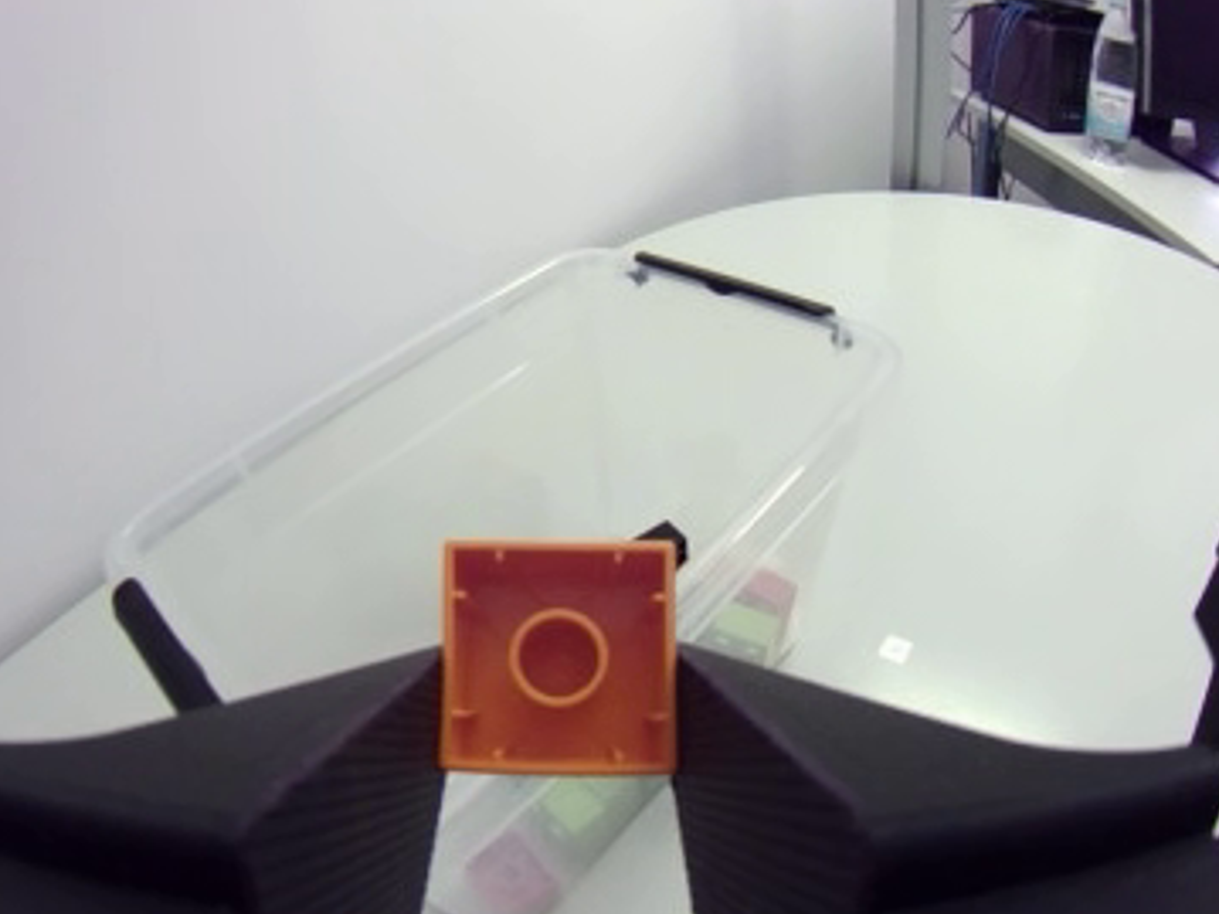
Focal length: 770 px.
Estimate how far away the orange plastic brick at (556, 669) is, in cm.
11.0
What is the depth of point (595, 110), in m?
0.735
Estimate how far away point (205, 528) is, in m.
0.285
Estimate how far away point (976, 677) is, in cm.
35.5
